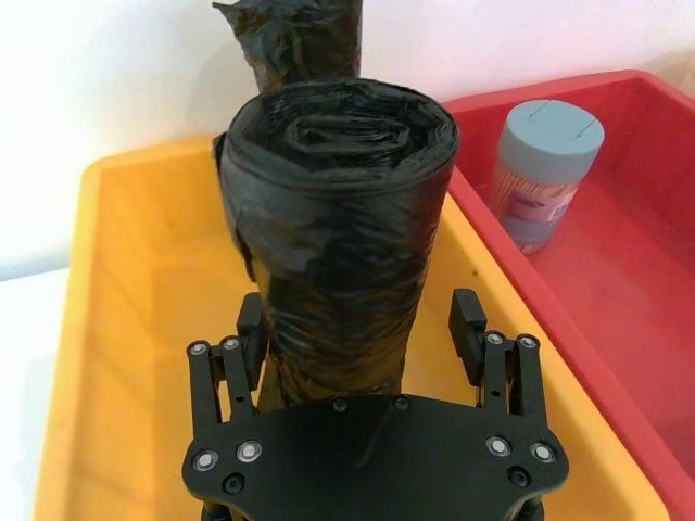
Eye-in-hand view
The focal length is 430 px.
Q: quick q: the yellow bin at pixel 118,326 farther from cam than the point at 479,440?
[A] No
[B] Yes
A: [B]
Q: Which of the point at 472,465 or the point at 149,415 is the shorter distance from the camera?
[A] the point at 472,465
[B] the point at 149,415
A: [A]
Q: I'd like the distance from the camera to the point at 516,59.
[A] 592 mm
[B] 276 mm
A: [B]
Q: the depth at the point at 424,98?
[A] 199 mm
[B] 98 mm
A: [B]
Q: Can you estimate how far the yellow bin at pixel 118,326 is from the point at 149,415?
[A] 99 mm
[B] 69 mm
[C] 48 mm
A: [C]
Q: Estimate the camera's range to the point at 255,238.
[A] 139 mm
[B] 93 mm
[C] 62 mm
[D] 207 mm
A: [B]
